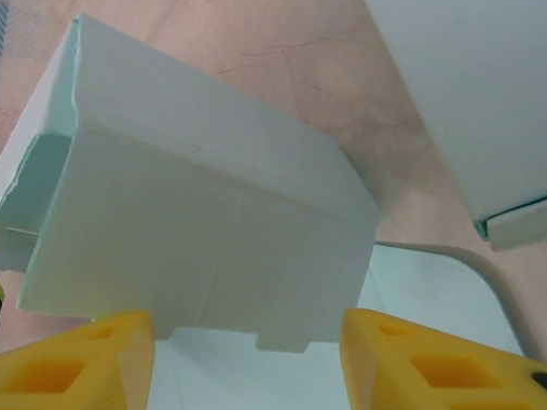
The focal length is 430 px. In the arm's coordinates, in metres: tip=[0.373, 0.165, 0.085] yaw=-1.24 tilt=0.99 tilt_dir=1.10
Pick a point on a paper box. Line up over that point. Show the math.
Paper box: at (147, 187)
Where the gripper would land: (349, 312)
Gap right in the image: about -0.005 m
Gap up in the image: about 0.030 m
Image right, in the arm's axes = (cos(yaw), sin(yaw)) = (cos(-1.24), sin(-1.24)) = (0.325, -0.946)
Image up, in the arm's axes = (-sin(yaw), cos(yaw)) = (0.946, 0.325)
Move = gap right * image right + gap up * image up = -0.005 * (0.325, -0.946) + 0.030 * (0.946, 0.325) = (0.027, 0.014) m
Target = tip + move = (0.373, 0.165) + (0.027, 0.014) = (0.400, 0.179) m
Length of the move = sqrt(0.027^2 + 0.014^2) = 0.030 m
Lined up before moving (within 0.02 m)? 0.030 >= 0.02, so no
